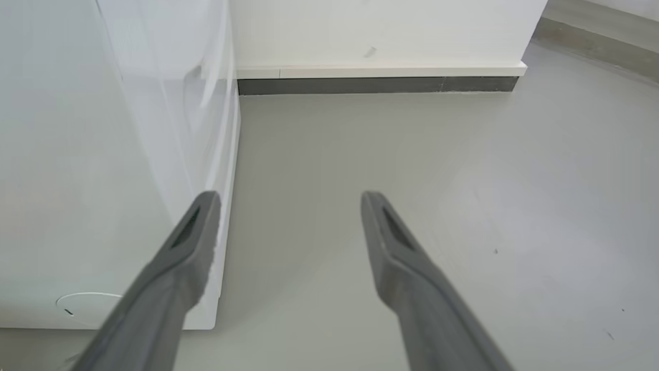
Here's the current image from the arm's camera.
Quick one: depth of point column 558, row 100, in millimeters? Format: JSON

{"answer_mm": 937}

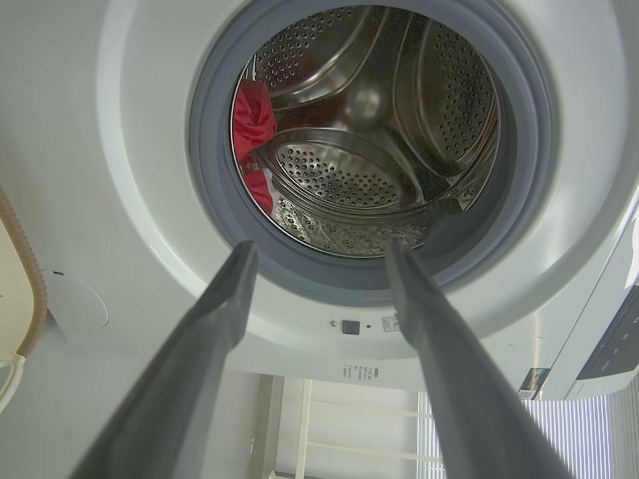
Quick one: depth of point column 277, row 165, in millimeters? Format: JSON

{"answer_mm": 742}

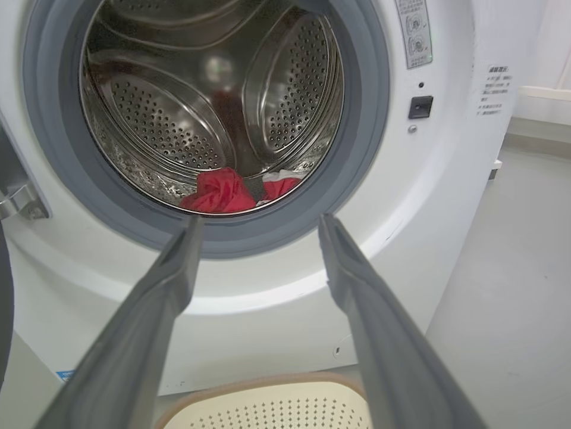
Quick one: depth of point column 412, row 79, in millimeters? Format: JSON

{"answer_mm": 292}

